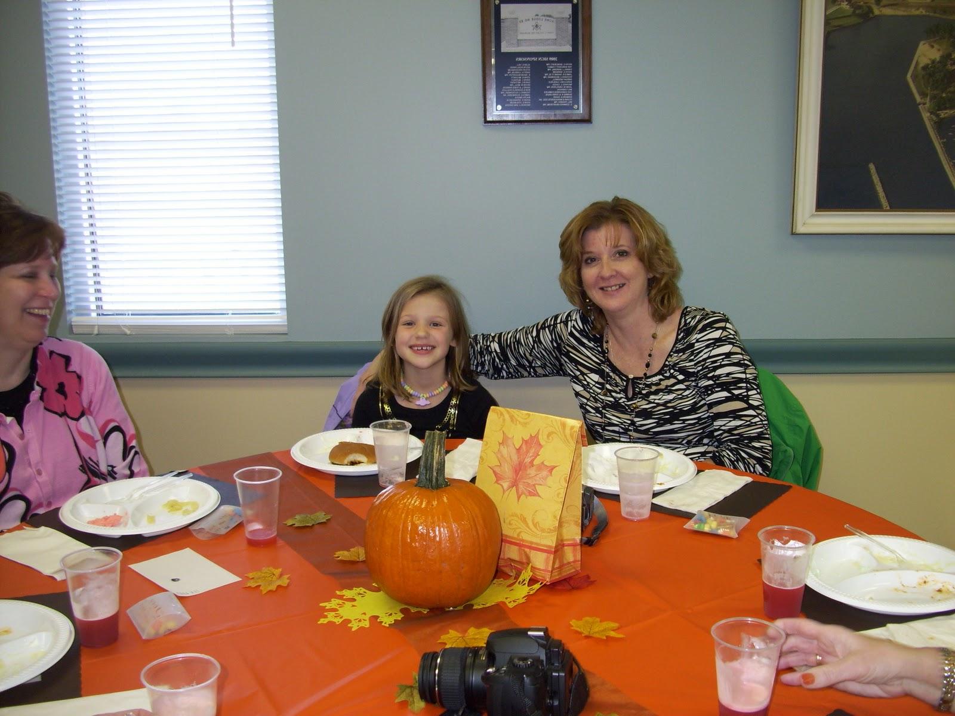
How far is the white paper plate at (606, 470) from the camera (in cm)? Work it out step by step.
Opposite edges: (582, 468), (696, 468)
Actual span ≈ 26.9 cm
Apparent span = 696 - 582 = 114 px
Focal length ≈ 690 px
Distance from the camera = focal length * actual span / apparent span = 690 * 26.9 / 114 = 162.8 cm
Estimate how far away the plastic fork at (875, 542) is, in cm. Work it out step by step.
Opposite edges: (844, 524), (908, 563)
Actual span ≈ 12.9 cm
Apparent span = sqrt((908 - 844)^2 + (563 - 524)^2) = 75 px
Distance from the camera = focal length * actual span / apparent span = 690 * 12.9 / 75 = 118.7 cm
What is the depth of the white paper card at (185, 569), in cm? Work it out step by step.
Opposite edges: (129, 566), (241, 580)
Actual span ≈ 19.1 cm
Apparent span = sqrt((241 - 129)^2 + (580 - 566)^2) = 113 px
Distance from the camera = focal length * actual span / apparent span = 690 * 19.1 / 113 = 116.6 cm
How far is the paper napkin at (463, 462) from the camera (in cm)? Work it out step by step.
Opposite edges: (468, 438), (468, 481)
Actual span ≈ 10.3 cm
Apparent span = 481 - 438 = 43 px
Distance from the camera = focal length * actual span / apparent span = 690 * 10.3 / 43 = 165.3 cm
